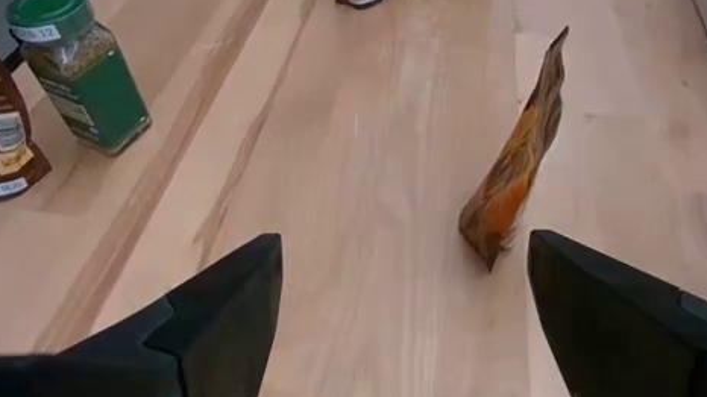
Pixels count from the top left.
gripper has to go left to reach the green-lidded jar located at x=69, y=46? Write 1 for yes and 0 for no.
1
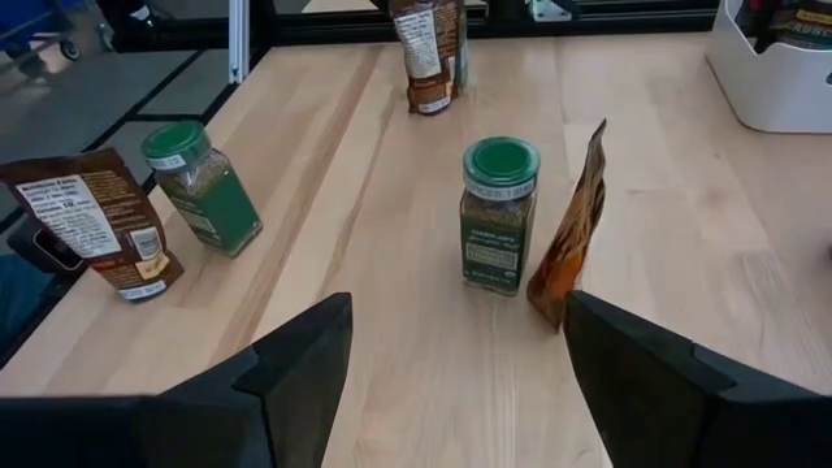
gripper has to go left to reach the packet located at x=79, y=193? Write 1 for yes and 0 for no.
1
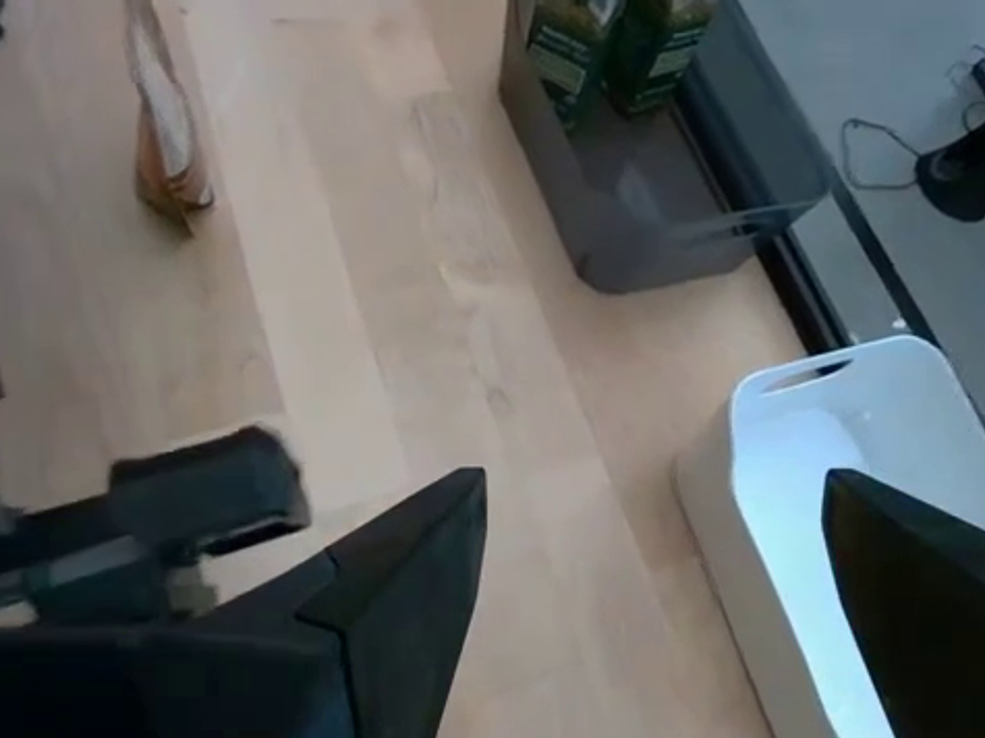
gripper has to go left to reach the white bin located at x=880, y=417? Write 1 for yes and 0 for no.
0
